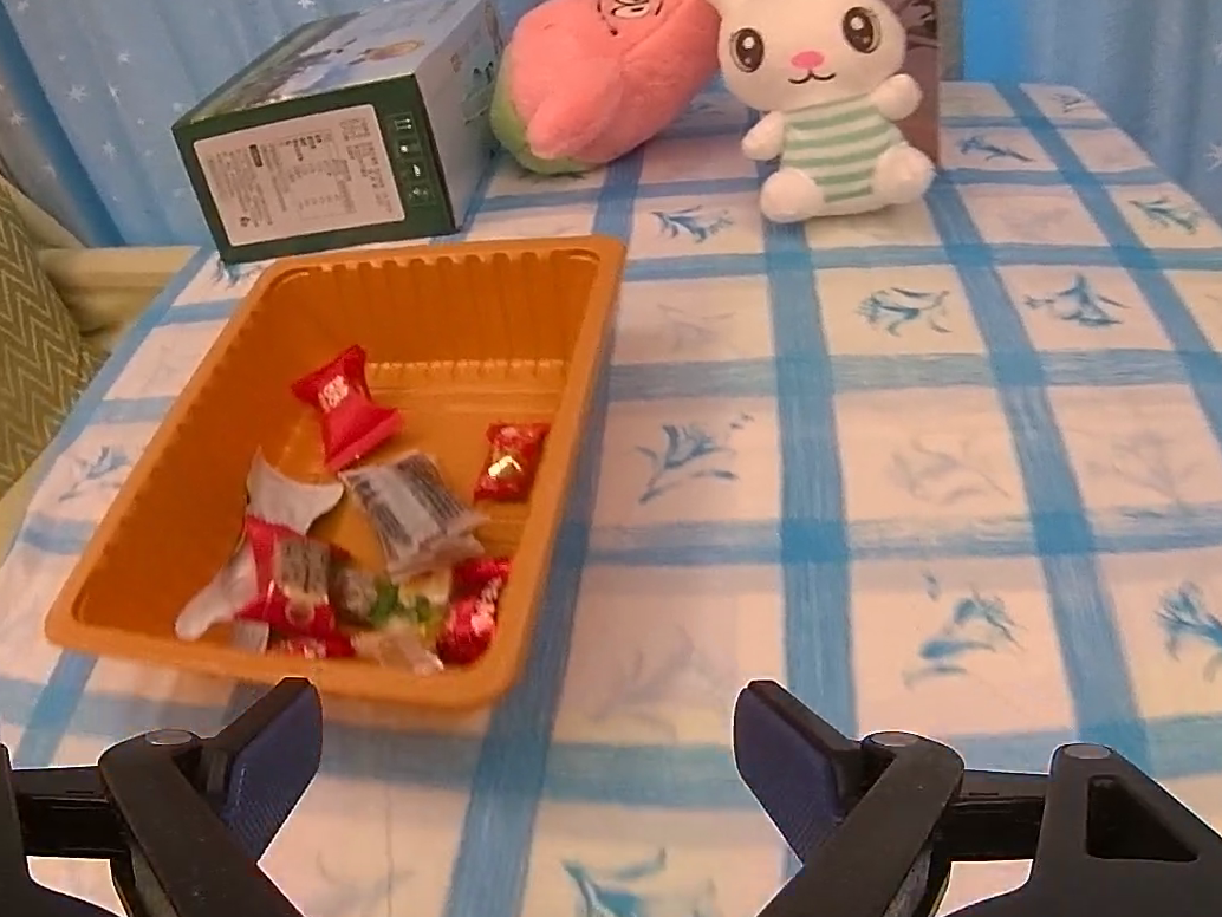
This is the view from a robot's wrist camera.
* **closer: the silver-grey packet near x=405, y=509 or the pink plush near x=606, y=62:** the silver-grey packet
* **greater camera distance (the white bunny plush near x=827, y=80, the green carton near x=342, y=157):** the green carton
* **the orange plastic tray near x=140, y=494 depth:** 38.9 centimetres
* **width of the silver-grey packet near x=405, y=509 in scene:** 4.0 centimetres
